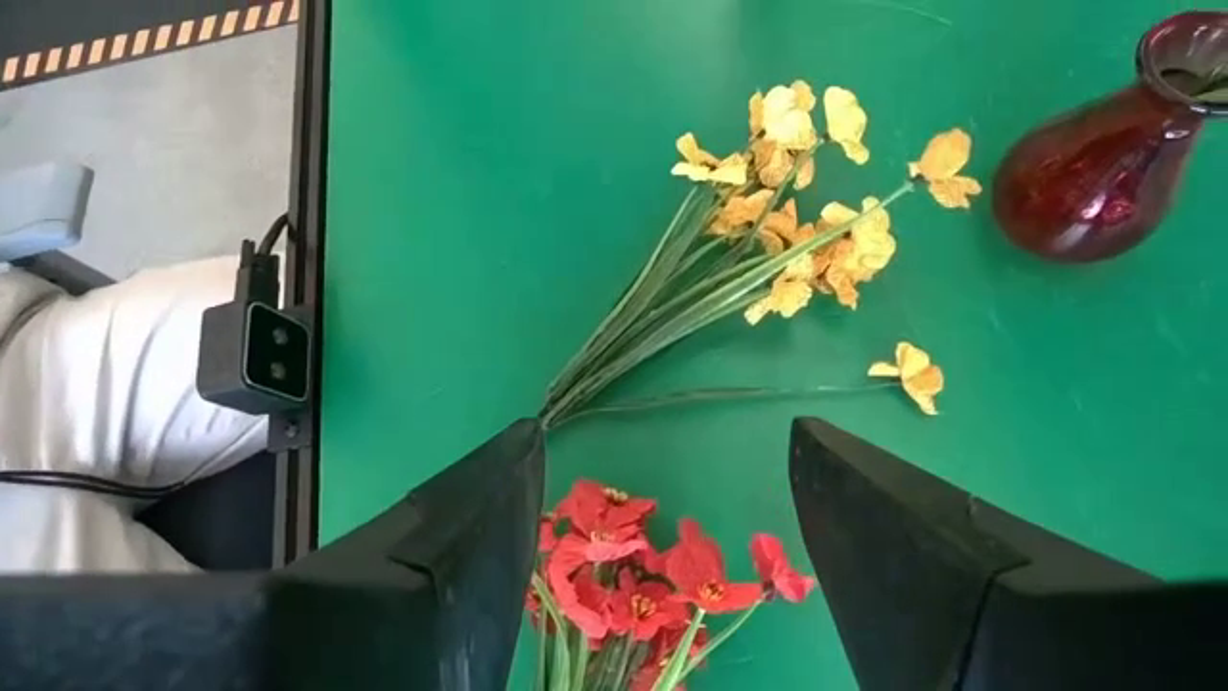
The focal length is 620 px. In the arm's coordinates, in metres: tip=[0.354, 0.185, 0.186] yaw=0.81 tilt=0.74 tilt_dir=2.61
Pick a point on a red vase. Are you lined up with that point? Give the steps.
Red vase: pixel (1088, 173)
Going straight down, the gripper lands at: (716, 523)
Offset right in the picture ≈ 0.162 m
Offset up in the picture ≈ 0.132 m
Picture right, in the arm's axes = (cos(yaw), sin(yaw)) = (cos(0.81), sin(0.81)) = (0.689, 0.724)
Picture up, in the arm's axes = (-sin(yaw), cos(yaw)) = (-0.724, 0.689)
Move = offset right · picture right + offset up · picture up = 0.162 · (0.689, 0.724) + 0.132 · (-0.724, 0.689) = (0.016, 0.208) m
Goal = tip + move = (0.354, 0.185) + (0.016, 0.208) = (0.370, 0.393) m
Distance to move = √(0.016² + 0.208²) = 0.209 m
Lined up (within 0.02 m)? 0.209 ≥ 0.02, so no
